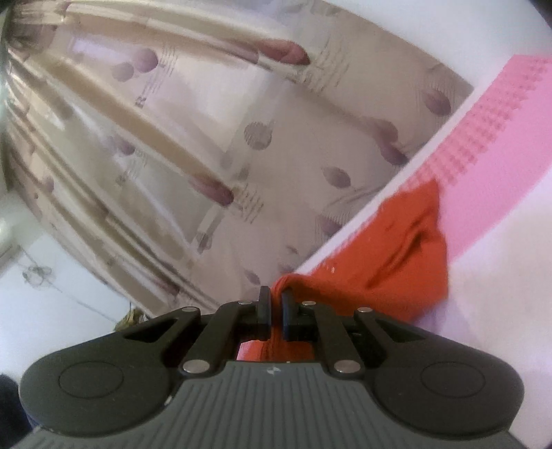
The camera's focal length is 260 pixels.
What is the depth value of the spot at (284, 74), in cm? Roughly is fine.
About 48 centimetres from the camera.
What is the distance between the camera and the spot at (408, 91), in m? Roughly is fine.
Around 0.44 metres.
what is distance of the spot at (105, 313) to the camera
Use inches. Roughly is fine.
56 inches.
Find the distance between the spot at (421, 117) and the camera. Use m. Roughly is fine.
About 0.46 metres from the camera.
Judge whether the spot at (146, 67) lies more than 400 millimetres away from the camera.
yes
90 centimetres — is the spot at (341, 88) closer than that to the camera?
yes
